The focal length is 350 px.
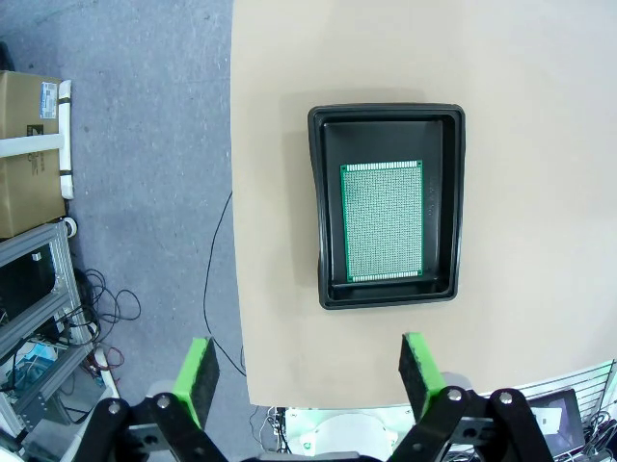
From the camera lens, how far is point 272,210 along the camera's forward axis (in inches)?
13.15

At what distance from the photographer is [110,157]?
117.7 cm

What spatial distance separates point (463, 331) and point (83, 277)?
153.7cm

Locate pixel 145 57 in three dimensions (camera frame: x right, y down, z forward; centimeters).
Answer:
(-61.0, -66.3, 106.9)

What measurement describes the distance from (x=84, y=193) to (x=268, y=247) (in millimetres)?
1260

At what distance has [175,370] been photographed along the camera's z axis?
57.39 inches

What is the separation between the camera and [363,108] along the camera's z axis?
10.71 inches

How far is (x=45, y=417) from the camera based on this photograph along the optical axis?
129.1cm

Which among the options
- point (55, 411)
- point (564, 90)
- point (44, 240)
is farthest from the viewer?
point (55, 411)

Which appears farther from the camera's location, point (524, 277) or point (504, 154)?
point (524, 277)

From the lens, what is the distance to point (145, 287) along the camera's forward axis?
1.336m

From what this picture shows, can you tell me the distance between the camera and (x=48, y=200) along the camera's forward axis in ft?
3.611

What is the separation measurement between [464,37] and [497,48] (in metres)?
0.040

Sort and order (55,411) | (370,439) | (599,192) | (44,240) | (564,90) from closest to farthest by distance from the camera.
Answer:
(564,90) < (599,192) < (370,439) < (44,240) < (55,411)

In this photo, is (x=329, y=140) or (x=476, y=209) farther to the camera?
(x=476, y=209)

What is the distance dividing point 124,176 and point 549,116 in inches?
52.45

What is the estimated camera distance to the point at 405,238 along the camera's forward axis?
33.8 centimetres

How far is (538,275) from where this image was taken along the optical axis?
35.3 centimetres

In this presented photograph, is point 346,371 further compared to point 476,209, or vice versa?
point 346,371

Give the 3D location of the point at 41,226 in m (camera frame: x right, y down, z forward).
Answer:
(-1.030, -0.035, 1.055)

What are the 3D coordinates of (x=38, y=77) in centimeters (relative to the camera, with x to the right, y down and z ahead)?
(-102.3, -59.7, 91.6)

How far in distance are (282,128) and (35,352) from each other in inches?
74.63

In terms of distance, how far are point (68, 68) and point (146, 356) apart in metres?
1.331
